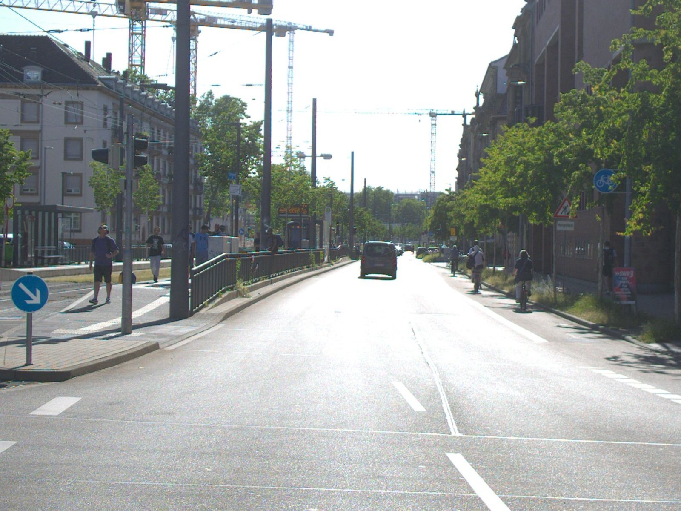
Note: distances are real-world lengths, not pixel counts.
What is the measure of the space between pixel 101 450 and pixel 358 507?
311cm

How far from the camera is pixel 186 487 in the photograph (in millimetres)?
9668

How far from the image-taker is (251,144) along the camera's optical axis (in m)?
45.3

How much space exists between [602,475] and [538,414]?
4.42 meters

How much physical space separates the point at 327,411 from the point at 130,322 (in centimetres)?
1436

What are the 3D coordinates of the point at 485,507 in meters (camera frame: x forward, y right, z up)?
(9.23, 0.92, -1.58)

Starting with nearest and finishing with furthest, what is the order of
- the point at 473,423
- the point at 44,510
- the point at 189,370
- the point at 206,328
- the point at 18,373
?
the point at 44,510, the point at 473,423, the point at 18,373, the point at 189,370, the point at 206,328

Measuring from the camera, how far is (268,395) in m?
16.3

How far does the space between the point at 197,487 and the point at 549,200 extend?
40.1 m

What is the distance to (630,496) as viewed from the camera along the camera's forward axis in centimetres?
980

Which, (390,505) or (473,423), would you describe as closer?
(390,505)

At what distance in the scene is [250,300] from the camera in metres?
38.6

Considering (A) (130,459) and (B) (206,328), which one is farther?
(B) (206,328)

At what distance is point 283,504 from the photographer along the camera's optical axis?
9271mm

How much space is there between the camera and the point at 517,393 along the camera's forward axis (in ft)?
57.3

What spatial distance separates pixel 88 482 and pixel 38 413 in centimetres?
394

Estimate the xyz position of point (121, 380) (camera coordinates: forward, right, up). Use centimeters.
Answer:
(1704, -256, -146)

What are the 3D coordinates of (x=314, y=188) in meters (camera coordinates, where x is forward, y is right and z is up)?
(68.87, -1.22, 3.13)

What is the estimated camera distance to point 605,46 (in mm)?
60057

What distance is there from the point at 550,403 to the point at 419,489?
265 inches

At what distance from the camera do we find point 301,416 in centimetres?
1428

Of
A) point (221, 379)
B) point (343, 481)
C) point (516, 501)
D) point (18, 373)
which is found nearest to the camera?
point (516, 501)
